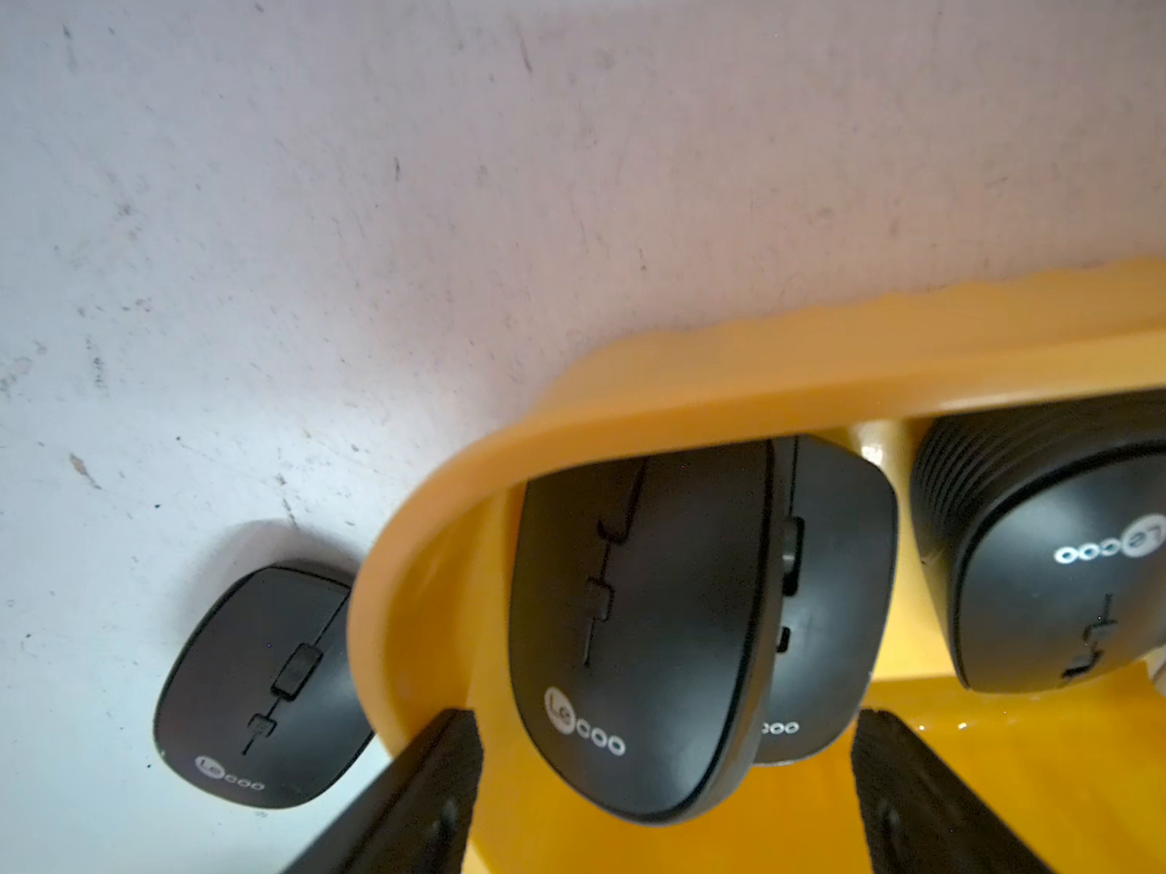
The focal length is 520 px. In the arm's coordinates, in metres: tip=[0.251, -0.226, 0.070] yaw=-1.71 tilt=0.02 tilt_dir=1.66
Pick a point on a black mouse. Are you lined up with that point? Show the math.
Black mouse: at (262, 728)
Going straight down, the gripper lands at: (661, 741)
Offset right in the picture ≈ -0.117 m
Offset up in the picture ≈ -0.048 m, after correcting for the viewing angle (in raw pixels, the point is above the landing spot)
Picture right, in the arm's axes = (cos(yaw), sin(yaw)) = (cos(-1.71), sin(-1.71)) = (-0.139, -0.990)
Picture up, in the arm's axes = (-sin(yaw), cos(yaw)) = (0.990, -0.139)
Move = offset right · picture right + offset up · picture up = -0.117 · (-0.139, -0.990) + (-0.048) · (0.990, -0.139) = (-0.031, 0.123) m
Target = tip + move = (0.251, -0.226) + (-0.031, 0.123) = (0.220, -0.103) m
Distance to move = √((-0.031)² + 0.123²) = 0.127 m
Lined up (within 0.02 m)? 0.127 ≥ 0.02, so no
